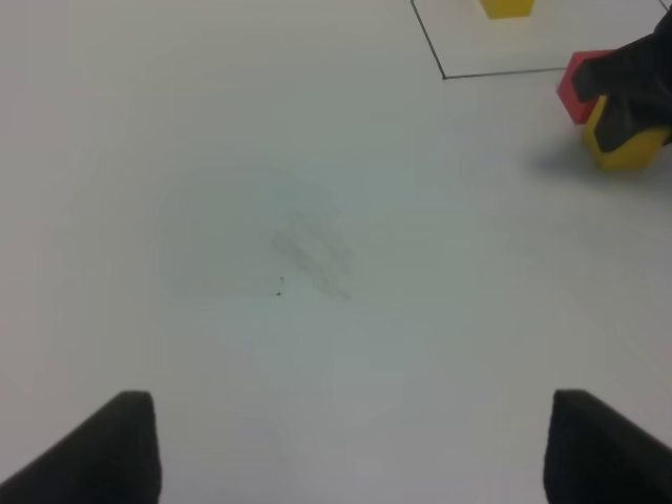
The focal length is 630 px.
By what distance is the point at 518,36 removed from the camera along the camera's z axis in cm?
56.1

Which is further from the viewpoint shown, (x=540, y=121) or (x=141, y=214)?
(x=540, y=121)

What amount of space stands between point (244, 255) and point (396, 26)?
0.886 feet

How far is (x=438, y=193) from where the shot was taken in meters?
0.452

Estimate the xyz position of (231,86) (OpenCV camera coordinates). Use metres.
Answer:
(-0.086, -0.132, 0.497)

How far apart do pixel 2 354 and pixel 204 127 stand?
0.676 feet

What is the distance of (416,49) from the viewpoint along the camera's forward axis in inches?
21.25

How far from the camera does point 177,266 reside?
15.77 inches

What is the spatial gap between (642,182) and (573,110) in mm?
77

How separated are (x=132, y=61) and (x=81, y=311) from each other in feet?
0.734

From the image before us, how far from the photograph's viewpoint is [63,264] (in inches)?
15.55

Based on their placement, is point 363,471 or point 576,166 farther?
point 576,166

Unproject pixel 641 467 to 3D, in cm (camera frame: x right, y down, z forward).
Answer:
(4.5, 3.2, 9.6)

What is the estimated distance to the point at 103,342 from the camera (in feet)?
1.206

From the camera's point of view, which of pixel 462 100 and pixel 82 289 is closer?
pixel 82 289

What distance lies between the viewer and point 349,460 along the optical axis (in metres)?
0.341

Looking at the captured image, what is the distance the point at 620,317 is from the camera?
406 millimetres
